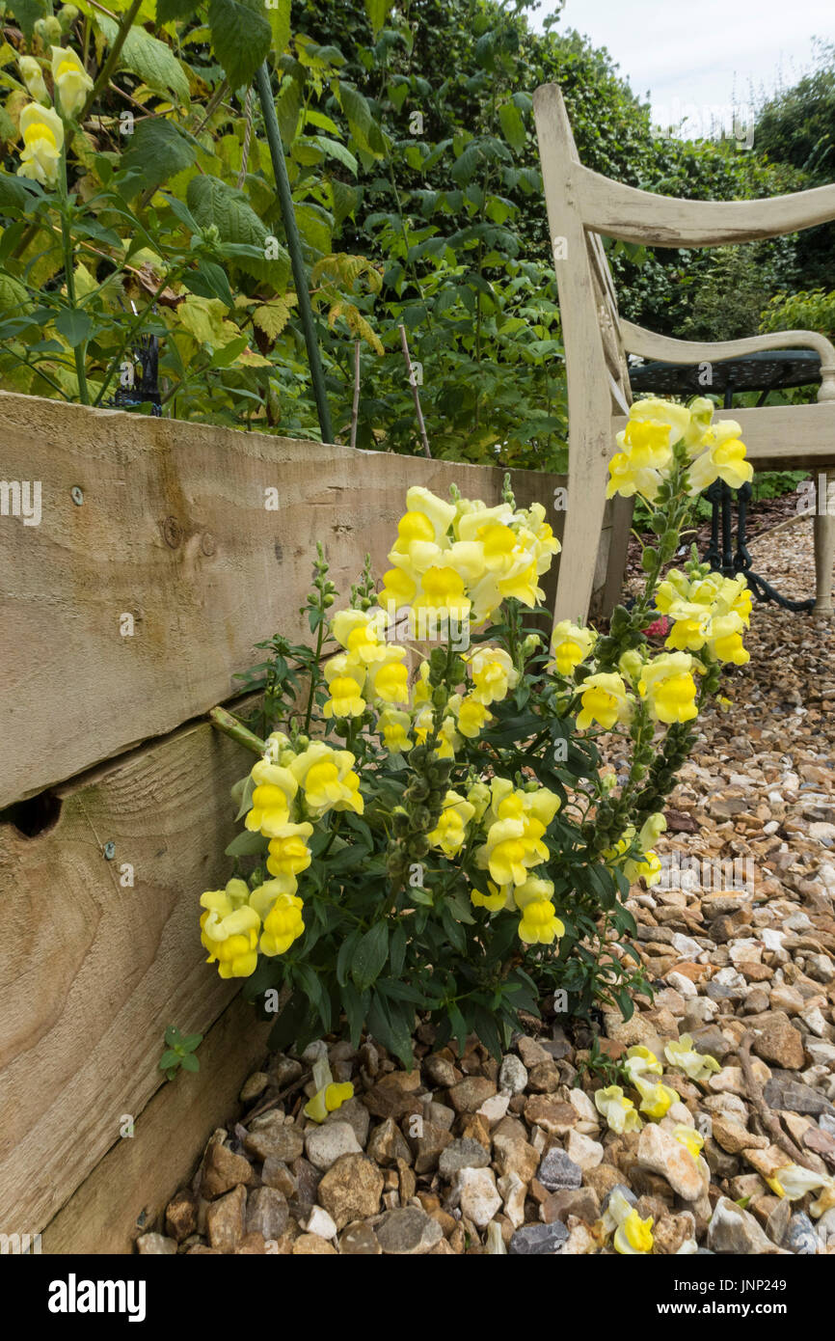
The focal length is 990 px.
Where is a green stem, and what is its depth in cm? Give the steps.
Position in the image: (68, 270)
Edges: (66, 124), (82, 404)
Apparent size = √((82 − 66)² + (404 − 124)²) = 280 px
Physical size ≈ 21.1 cm
Distance from the camera = focal length × physical size / apparent size = 990 × 21.1 / 280 = 74.6 cm
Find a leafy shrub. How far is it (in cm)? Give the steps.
Position in the image: (474, 770)
Edges: (287, 1044), (711, 405)
Apparent size = √((711 − 287)² + (1044 − 405)²) = 767 px
Physical size ≈ 62.1 cm
Distance from the camera = focal length × physical size / apparent size = 990 × 62.1 / 767 = 80.2 cm
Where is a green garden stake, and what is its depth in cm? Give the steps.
Position in the image: (295, 250)
Edges: (263, 65), (330, 440)
Apparent size = √((330 − 263)² + (440 − 65)²) = 381 px
Physical size ≈ 40.4 cm
Distance from the camera = focal length × physical size / apparent size = 990 × 40.4 / 381 = 105.0 cm
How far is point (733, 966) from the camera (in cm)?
111.4
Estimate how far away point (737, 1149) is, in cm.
86.0
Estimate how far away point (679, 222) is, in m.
1.346
